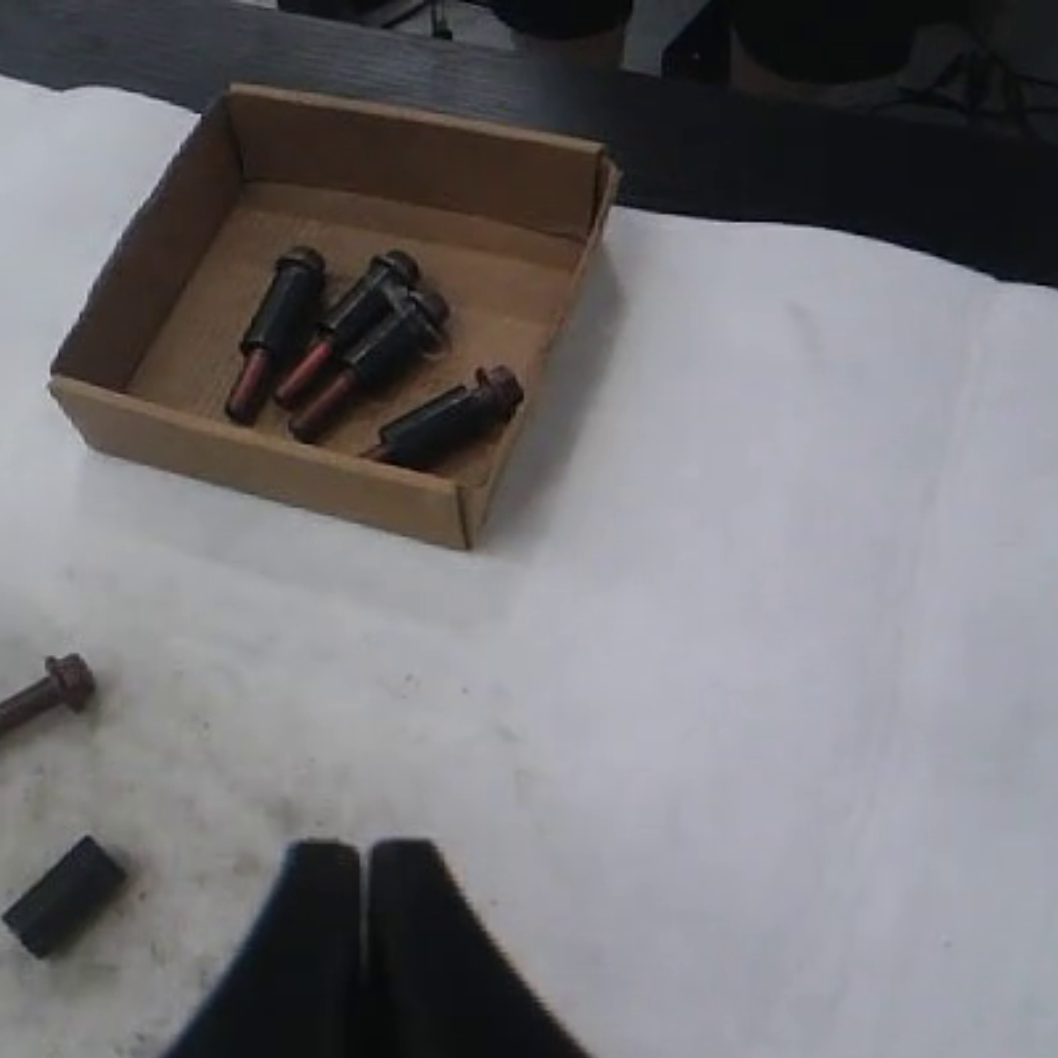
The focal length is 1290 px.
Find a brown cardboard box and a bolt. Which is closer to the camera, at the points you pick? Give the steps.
Brown cardboard box: pixel (498, 210), depth ≈ 49.3 cm
Bolt: pixel (70, 686), depth ≈ 41.1 cm
Compare the depths: 41.1 < 49.3
Answer: bolt
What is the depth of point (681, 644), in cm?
40.6
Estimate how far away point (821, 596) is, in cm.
40.8
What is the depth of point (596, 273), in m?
0.48
